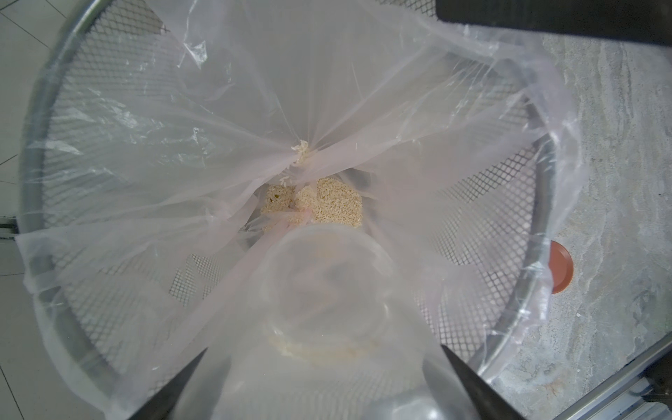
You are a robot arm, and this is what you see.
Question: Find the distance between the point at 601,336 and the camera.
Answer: around 40.6 cm

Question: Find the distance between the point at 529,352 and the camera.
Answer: around 39.7 cm

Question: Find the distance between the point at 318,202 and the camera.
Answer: around 28.1 cm

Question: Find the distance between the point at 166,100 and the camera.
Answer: around 14.6 cm

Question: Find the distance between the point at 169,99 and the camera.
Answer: around 14.7 cm

